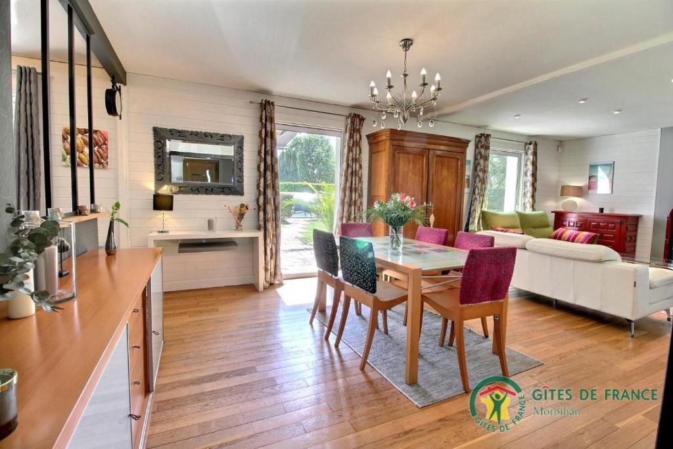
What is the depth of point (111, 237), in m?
2.305
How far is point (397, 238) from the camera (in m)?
2.879
